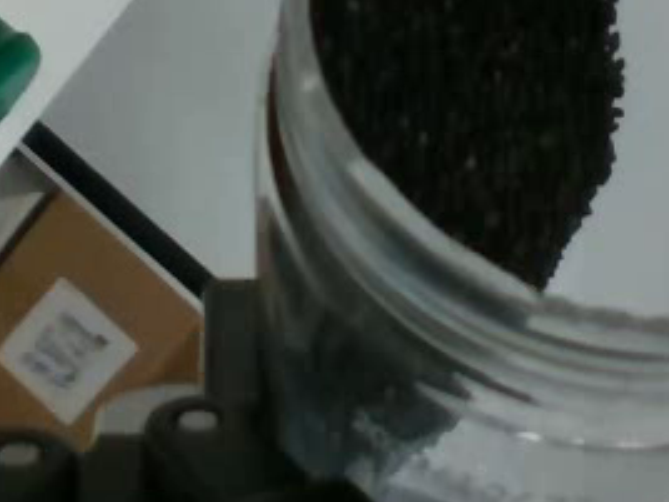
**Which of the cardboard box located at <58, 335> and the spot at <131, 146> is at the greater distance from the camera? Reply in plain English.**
I think the cardboard box located at <58, 335>.

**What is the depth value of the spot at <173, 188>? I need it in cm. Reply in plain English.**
Depth: 102.4 centimeters.

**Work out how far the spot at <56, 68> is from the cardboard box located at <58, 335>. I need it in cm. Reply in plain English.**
Around 59.3 centimeters, point to point.

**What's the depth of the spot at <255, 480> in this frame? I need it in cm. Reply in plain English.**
Looks like 13.3 centimeters.

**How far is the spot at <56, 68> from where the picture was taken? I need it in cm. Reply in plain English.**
Looks like 74.7 centimeters.

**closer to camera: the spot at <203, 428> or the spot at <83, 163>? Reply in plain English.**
Going with the spot at <203, 428>.

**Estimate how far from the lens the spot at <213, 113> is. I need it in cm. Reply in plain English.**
About 100.8 centimeters.

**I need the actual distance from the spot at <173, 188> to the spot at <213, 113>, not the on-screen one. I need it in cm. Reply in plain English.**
Estimated: 6.0 centimeters.

